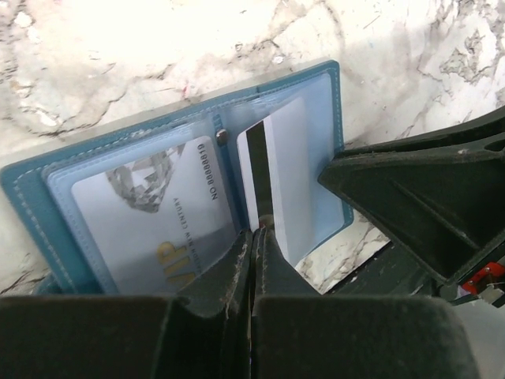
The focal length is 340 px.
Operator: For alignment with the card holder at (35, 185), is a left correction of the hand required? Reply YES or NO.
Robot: YES.
